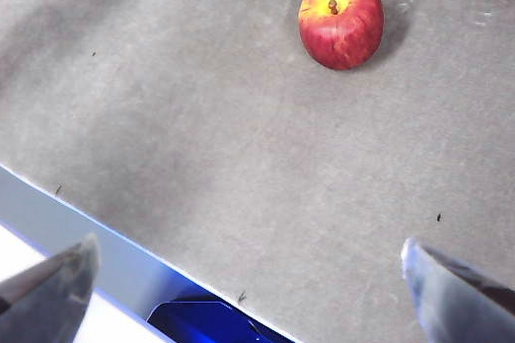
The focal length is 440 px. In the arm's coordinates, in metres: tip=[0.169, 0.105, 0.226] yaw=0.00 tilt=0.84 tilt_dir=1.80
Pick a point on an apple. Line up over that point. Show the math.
Apple: at (340, 21)
Going straight down, the gripper lands at: (325, 324)
Error right in the picture ~ 0.032 m
Error up in the picture ~ 0.216 m
Picture right, in the arm's axes = (cos(yaw), sin(yaw)) = (cos(0.00), sin(0.00)) = (1.000, 0.000)
Picture up, in the arm's axes = (-sin(yaw), cos(yaw)) = (0.000, 1.000)
Move = error right * picture right + error up * picture up = 0.032 * (1.000, 0.000) + 0.216 * (0.000, 1.000) = (0.032, 0.216) m
Target = tip + move = (0.169, 0.105) + (0.032, 0.216) = (0.201, 0.321) m
Distance to move = sqrt(0.032**2 + 0.216**2) = 0.218 m
Lined up before the move (within 0.02 m)? 0.218 >= 0.02, so no
